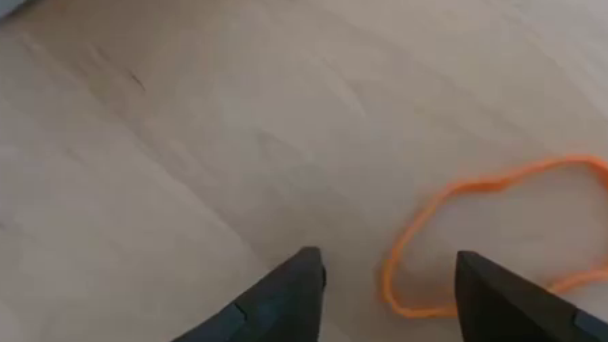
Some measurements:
Query: At what distance from the camera does the point at column 344, row 52 appear?
Options: 7.2 cm | 16.2 cm | 10.8 cm | 4.8 cm
Result: 10.8 cm
Query: The point at column 19, row 282 from the point at column 471, row 118, distance?
Options: 6.6 cm | 17.7 cm | 10.8 cm
Result: 10.8 cm
Query: Guess how far the point at column 19, row 282 is from the lens.
Options: 5.1 cm | 19.0 cm | 9.8 cm
Result: 9.8 cm
Query: Roughly how far is the point at column 584, row 125 from the point at column 117, row 71 in the actual scene?
Options: 2.5 cm | 5.4 cm | 11.5 cm
Result: 11.5 cm
